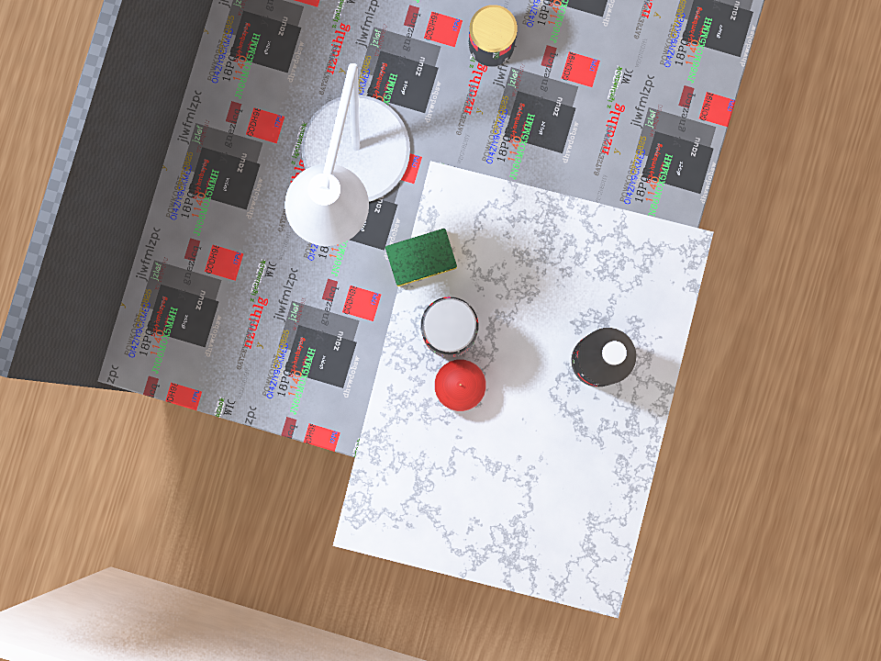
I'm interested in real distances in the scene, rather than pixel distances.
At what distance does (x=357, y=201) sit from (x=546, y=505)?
59.8cm

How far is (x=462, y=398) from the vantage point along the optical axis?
2.89 m

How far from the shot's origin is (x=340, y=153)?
116.45 inches

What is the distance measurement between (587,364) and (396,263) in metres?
0.34

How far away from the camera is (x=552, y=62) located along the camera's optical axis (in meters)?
2.98

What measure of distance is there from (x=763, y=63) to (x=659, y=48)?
894 millimetres

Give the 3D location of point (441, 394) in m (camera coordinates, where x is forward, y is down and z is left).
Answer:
(2.902, 0.089, -0.002)

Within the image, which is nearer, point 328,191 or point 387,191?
point 328,191

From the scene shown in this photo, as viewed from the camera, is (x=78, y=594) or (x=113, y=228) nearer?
(x=113, y=228)

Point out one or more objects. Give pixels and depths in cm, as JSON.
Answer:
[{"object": "can", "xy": [492, 35], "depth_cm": 286.0}, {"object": "jar", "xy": [449, 327], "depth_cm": 281.4}]

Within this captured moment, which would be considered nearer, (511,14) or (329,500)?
(511,14)

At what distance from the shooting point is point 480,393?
2.90 m

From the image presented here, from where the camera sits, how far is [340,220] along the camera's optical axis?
258.1 centimetres

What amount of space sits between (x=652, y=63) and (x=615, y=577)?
2.415ft

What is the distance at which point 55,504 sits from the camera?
12.440ft

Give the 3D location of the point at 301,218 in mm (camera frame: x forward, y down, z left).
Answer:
(2593, -139, 174)

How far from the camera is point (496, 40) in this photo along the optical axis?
2860 mm

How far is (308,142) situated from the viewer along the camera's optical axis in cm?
295.9
